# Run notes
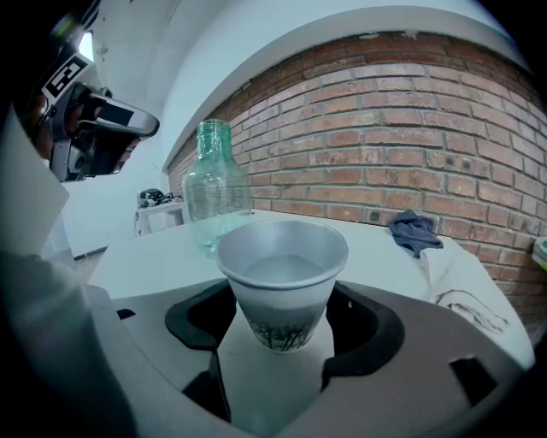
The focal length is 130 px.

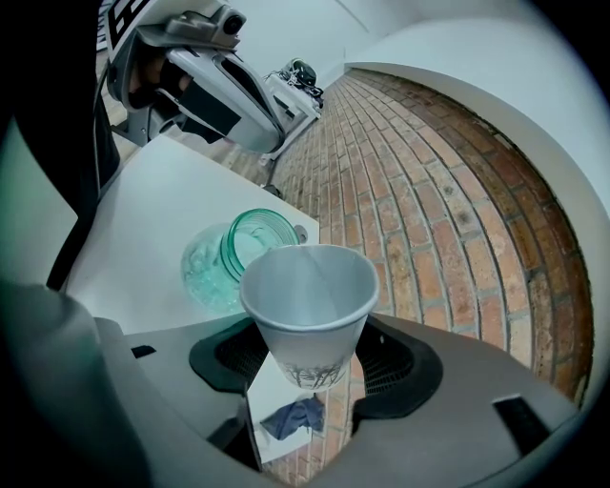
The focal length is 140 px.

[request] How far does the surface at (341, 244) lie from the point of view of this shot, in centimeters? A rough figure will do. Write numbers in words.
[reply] Forty-five centimetres
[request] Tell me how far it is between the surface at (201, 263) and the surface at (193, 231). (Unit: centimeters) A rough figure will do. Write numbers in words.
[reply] Seven centimetres
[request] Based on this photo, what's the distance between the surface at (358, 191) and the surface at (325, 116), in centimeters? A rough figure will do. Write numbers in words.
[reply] One hundred nine centimetres
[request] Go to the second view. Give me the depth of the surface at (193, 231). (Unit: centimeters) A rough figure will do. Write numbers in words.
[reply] Twenty-five centimetres
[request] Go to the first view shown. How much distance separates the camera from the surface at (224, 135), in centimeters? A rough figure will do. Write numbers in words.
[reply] Nineteen centimetres
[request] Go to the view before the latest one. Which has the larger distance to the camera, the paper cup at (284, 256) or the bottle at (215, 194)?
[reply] The bottle
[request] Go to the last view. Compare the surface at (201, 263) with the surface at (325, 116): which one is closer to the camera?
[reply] The surface at (201, 263)
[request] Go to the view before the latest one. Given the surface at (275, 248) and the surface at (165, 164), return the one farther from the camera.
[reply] The surface at (165, 164)
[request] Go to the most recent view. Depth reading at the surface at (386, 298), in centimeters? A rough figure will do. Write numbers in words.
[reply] Thirty centimetres
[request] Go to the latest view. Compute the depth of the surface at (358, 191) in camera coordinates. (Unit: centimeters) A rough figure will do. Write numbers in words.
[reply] Forty-seven centimetres
